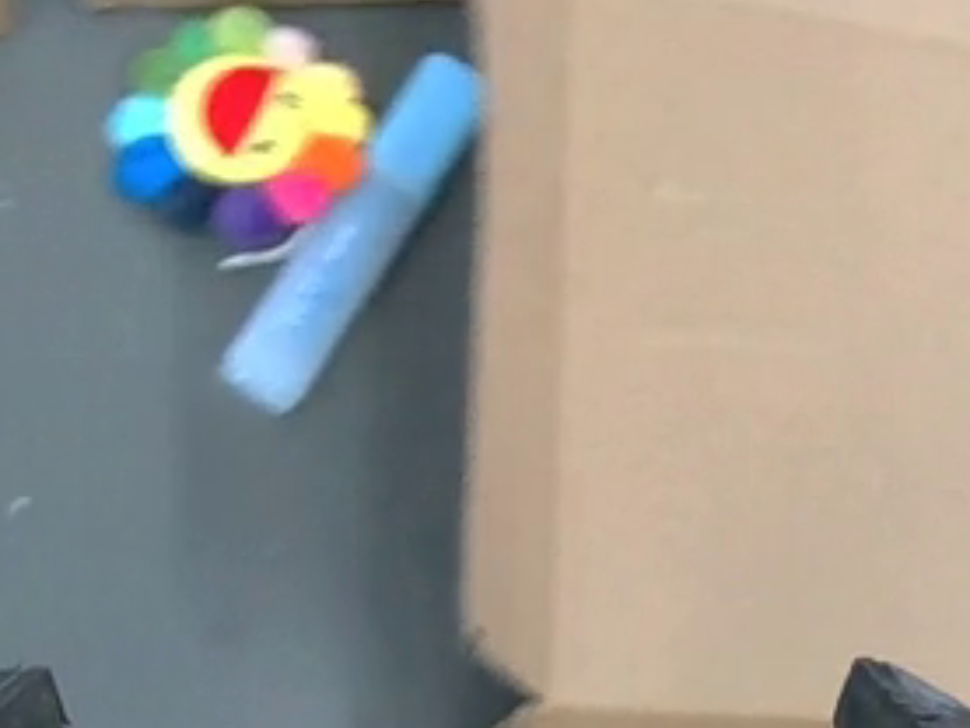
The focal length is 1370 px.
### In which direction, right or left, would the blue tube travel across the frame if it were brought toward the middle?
right

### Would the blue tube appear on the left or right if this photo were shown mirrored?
right

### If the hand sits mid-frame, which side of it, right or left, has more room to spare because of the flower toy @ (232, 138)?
right

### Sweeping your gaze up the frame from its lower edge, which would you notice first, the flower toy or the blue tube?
the blue tube

